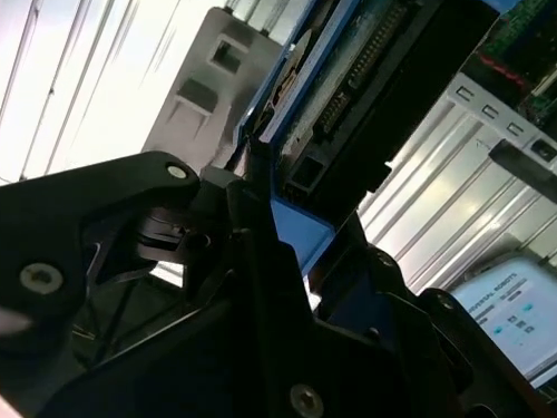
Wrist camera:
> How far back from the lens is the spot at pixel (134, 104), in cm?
46.2
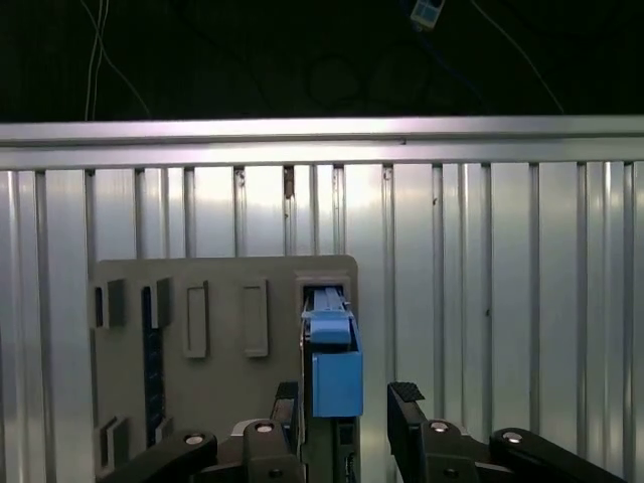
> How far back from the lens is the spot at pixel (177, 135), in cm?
31.7
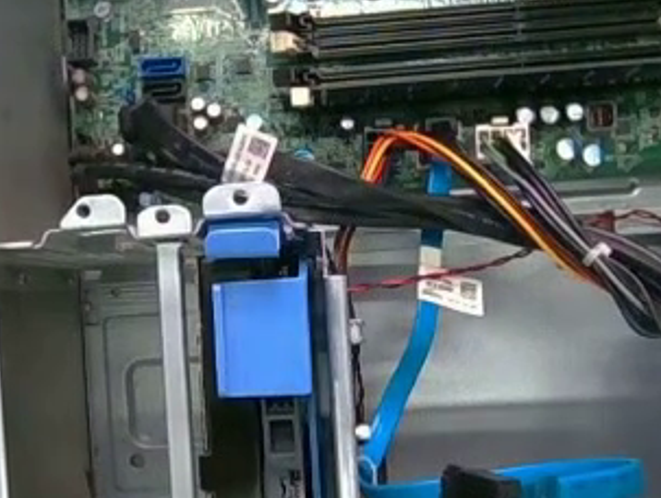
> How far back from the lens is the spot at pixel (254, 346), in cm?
19.4
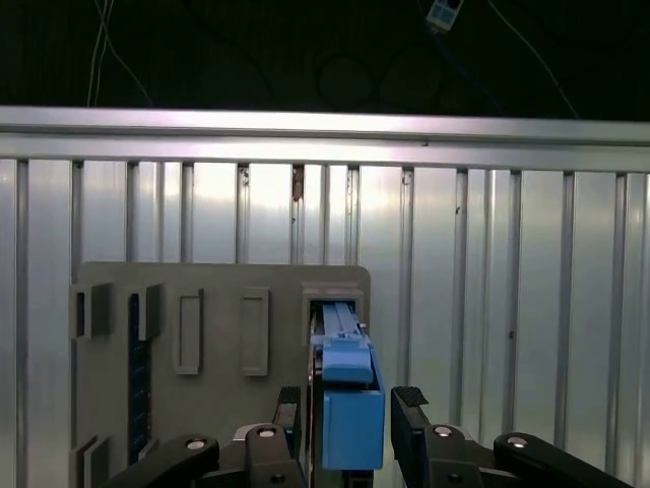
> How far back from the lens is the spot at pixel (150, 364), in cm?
28.2
